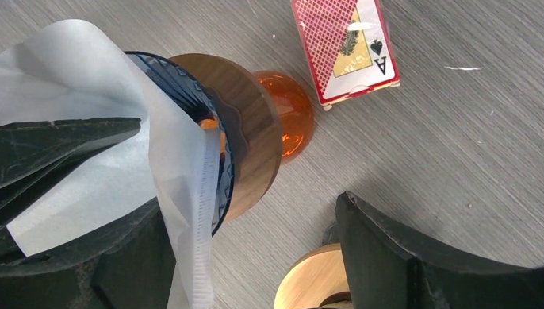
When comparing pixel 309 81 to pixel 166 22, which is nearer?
pixel 309 81

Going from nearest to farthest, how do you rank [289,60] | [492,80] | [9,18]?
[492,80] < [289,60] < [9,18]

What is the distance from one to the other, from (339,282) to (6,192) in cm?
19.9

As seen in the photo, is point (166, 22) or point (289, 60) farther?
point (166, 22)

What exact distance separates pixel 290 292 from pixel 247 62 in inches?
8.11

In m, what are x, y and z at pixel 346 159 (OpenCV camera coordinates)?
(0.068, 0.004, 0.315)

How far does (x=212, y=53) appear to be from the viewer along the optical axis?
1.098ft

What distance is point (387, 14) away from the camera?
0.924 ft

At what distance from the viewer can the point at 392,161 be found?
304 mm

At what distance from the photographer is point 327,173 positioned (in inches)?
12.73

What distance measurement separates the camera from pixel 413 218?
30.8 centimetres

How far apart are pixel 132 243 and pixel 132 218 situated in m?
0.016

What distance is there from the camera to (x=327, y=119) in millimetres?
314

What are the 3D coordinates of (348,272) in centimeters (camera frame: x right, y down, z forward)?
(2.9, 4.4, 12.9)

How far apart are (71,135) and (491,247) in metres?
0.323

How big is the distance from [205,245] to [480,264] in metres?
0.086

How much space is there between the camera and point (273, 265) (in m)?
0.360

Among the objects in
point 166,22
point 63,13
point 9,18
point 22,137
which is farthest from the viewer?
point 9,18

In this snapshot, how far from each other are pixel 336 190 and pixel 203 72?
0.608ft

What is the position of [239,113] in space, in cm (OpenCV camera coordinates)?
(-1.8, -2.2, 18.4)

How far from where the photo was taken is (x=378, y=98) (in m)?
0.297

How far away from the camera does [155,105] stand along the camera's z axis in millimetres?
110
